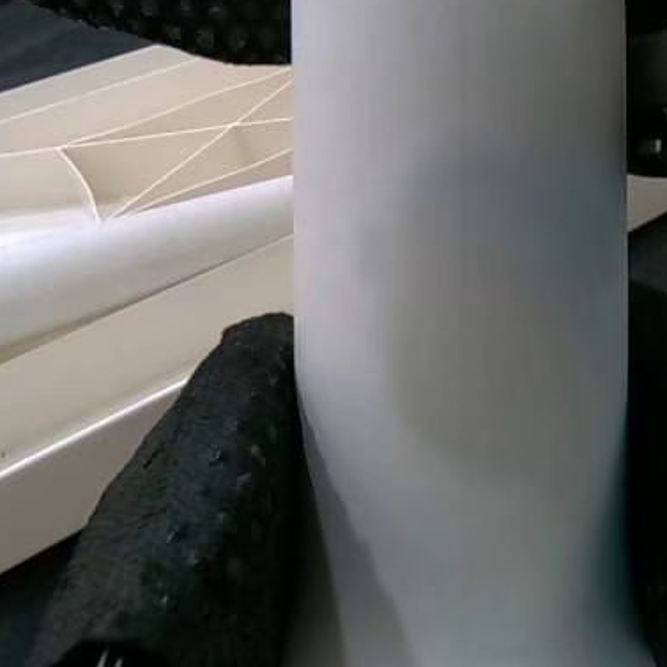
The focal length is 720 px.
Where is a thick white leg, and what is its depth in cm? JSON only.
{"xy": [460, 140], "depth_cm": 6.5}
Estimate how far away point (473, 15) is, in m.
0.065
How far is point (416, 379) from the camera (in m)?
0.066
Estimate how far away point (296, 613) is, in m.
0.074
